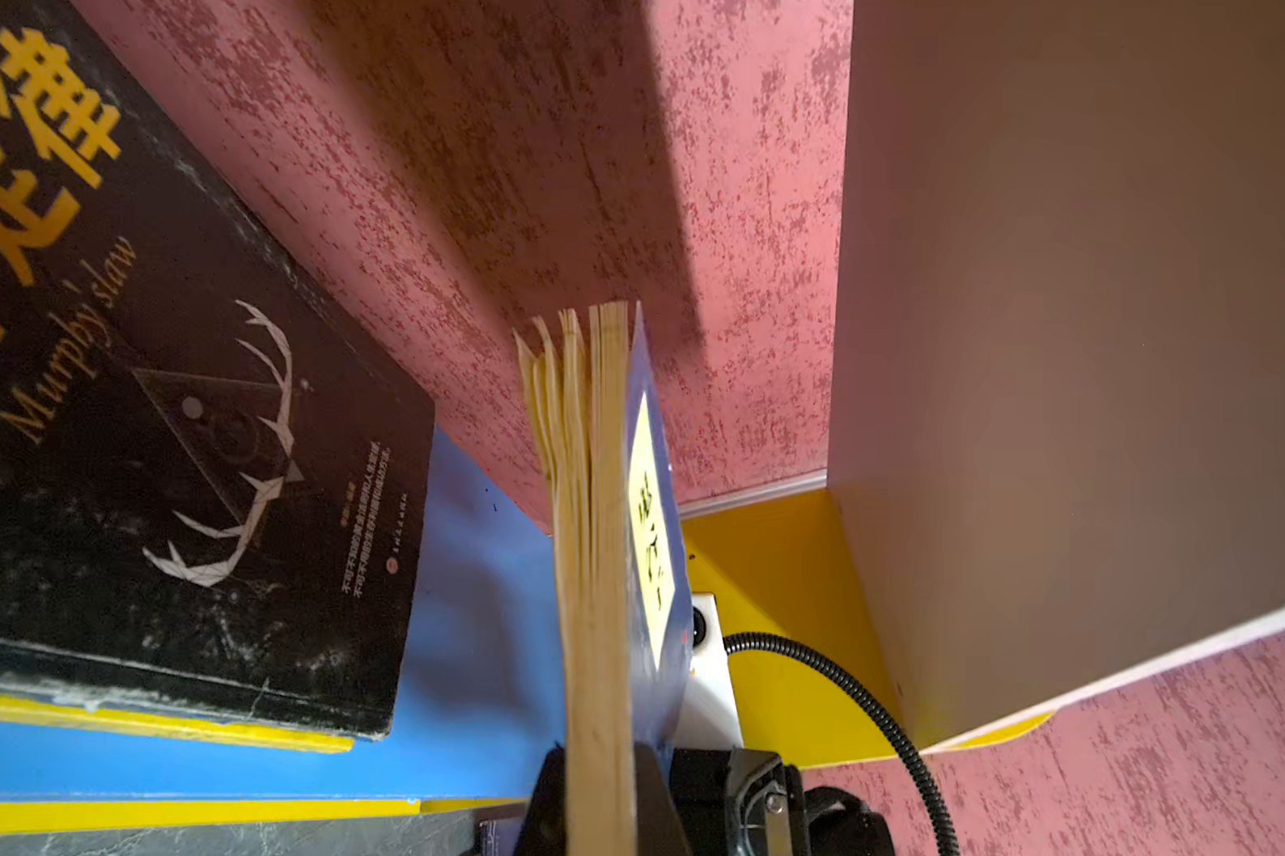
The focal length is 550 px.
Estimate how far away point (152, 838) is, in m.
0.278
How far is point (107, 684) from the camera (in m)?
0.125
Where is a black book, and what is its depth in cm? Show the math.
Position in the image: (130, 439)
Edge pixels: (129, 76), (129, 730)
Apparent span = 730 - 76 = 654 px
Physical span ~ 16.4 cm
Distance = focal length * physical span / apparent span = 550 * 16.4 / 654 = 13.8 cm
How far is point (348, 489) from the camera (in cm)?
21.1
